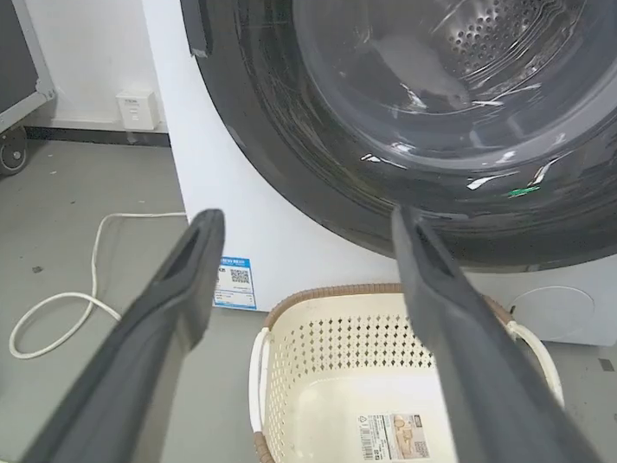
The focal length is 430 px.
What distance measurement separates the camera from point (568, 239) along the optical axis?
16.69 inches

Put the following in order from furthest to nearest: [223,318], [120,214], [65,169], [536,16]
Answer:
[65,169]
[120,214]
[223,318]
[536,16]

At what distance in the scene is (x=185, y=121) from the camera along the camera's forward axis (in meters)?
0.476

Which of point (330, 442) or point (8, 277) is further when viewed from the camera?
point (8, 277)

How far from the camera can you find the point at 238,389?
61.7 cm

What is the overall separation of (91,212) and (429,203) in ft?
2.628

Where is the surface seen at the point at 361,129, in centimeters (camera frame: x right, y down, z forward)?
(5.8, -11.2, 45.8)

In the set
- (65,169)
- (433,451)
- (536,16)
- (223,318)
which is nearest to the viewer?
(536,16)

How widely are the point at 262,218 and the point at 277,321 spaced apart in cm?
13.2

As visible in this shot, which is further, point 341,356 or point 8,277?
point 8,277

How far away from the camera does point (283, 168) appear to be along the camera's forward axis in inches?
17.98

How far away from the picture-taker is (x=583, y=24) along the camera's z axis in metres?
0.372

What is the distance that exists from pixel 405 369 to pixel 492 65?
0.417m

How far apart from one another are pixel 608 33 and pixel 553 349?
0.467m

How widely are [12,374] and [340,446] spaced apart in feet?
1.641

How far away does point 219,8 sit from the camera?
0.368m

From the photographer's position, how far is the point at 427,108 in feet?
1.490

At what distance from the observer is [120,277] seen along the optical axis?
0.794 metres

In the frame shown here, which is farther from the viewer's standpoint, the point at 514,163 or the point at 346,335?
the point at 346,335

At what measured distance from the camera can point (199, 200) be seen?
549 millimetres

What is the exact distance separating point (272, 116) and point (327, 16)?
0.114 meters

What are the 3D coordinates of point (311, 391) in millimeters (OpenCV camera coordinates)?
(5, 220, 601)

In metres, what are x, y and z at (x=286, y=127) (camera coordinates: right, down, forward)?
(-0.023, -0.107, 0.431)
